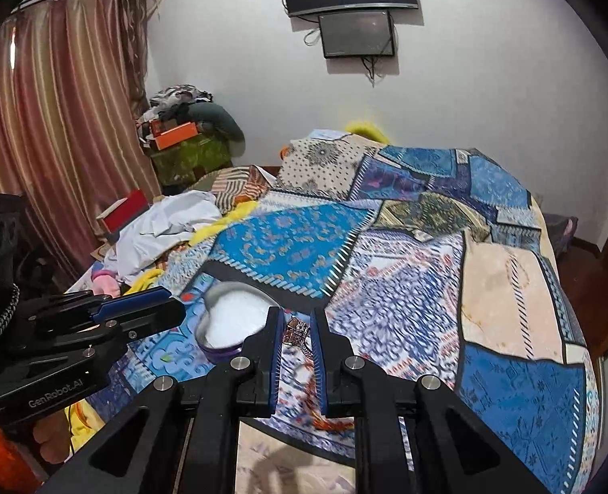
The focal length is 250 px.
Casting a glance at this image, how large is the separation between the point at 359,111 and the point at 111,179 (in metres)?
1.75

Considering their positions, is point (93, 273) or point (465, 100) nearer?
point (93, 273)

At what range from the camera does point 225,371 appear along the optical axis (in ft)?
0.23

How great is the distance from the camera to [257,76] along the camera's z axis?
1.35 metres

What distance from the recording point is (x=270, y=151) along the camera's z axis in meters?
1.70

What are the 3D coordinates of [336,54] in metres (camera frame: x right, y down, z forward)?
(0.191, -1.056, 1.052)

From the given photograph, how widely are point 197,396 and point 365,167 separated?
0.68 metres

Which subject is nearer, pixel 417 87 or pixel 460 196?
pixel 460 196

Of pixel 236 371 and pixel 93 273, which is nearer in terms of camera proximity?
pixel 236 371

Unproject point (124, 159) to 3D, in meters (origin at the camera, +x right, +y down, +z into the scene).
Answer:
(-1.299, -0.661, 1.381)

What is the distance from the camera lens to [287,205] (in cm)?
63.7

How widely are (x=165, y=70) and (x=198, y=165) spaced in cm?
107.7

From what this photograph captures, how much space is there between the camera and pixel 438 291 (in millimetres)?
236

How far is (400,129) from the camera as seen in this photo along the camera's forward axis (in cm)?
126.6

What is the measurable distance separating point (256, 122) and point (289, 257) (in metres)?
1.54

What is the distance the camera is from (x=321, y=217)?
463 mm

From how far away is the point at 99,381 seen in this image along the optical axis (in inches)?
2.66
